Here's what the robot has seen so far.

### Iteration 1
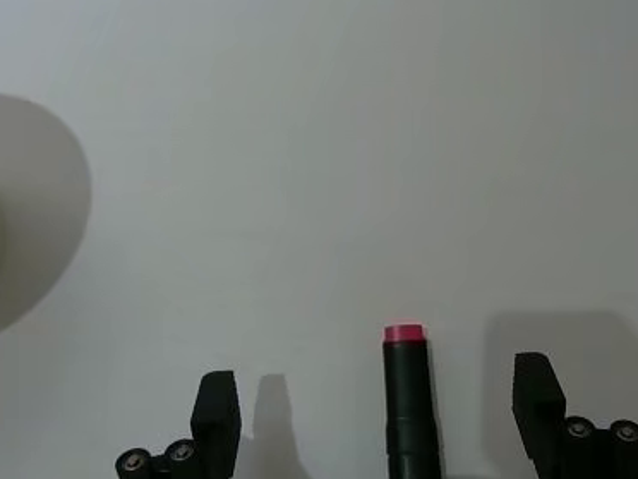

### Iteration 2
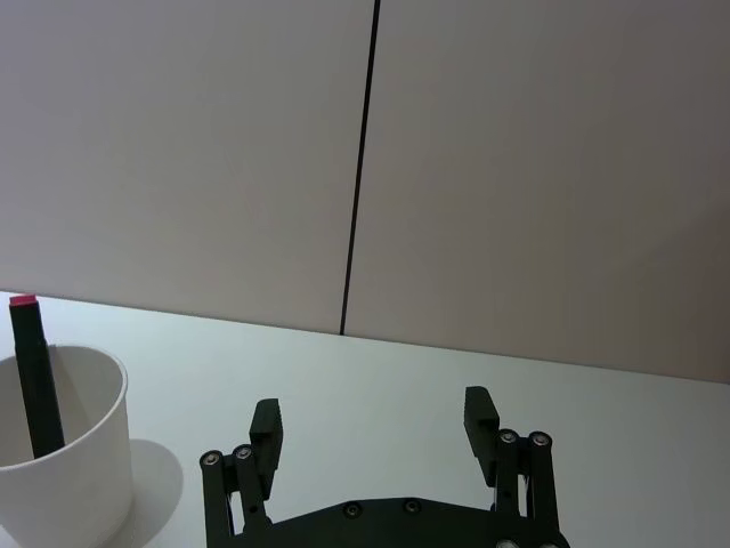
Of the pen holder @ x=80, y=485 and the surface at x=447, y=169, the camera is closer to the pen holder @ x=80, y=485.
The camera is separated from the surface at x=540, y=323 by 0.46 m.

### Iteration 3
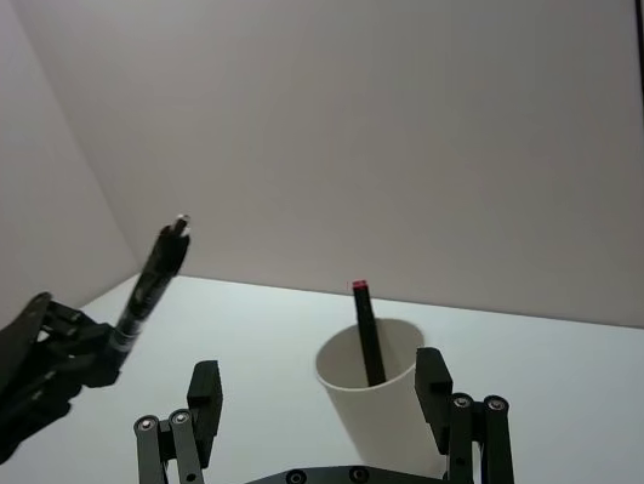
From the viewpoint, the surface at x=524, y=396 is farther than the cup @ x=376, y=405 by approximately 0.09 m.
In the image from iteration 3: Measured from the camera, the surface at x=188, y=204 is 0.83 m away.

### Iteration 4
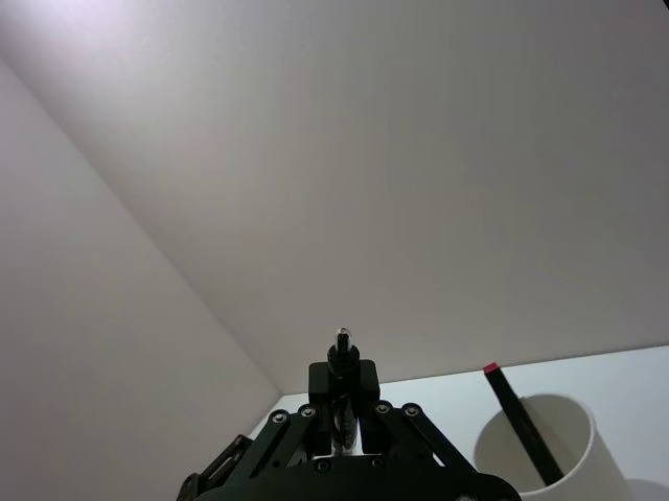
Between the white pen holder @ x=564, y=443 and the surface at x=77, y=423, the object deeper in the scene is the surface at x=77, y=423.
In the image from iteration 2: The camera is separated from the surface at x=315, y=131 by 0.37 m.
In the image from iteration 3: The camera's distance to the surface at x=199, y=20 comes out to 0.60 m.
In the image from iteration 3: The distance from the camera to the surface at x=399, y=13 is 0.44 m.
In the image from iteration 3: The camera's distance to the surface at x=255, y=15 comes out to 0.54 m.
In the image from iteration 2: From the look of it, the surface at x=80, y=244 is 0.45 m from the camera.
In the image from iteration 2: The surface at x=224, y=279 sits 0.46 m from the camera.
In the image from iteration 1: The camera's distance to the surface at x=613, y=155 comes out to 0.24 m.
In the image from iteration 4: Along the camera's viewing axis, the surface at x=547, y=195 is 0.41 m out.
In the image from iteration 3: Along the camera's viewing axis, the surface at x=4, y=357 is 0.25 m out.
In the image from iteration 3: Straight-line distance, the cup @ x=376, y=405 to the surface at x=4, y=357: 0.23 m.
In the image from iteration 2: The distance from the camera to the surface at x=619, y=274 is 0.42 m.
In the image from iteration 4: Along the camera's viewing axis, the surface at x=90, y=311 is 0.82 m out.
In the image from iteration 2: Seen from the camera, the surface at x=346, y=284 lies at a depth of 0.45 m.
